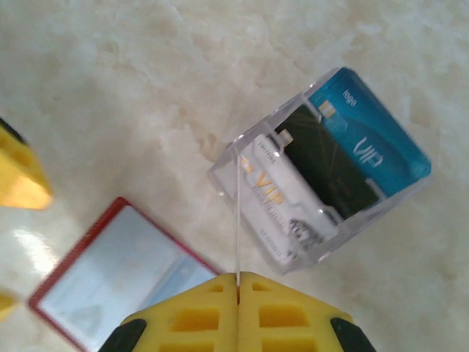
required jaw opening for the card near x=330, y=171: 3.3 cm.
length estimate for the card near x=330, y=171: 8.3 cm.
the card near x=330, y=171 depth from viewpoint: 20.6 cm.
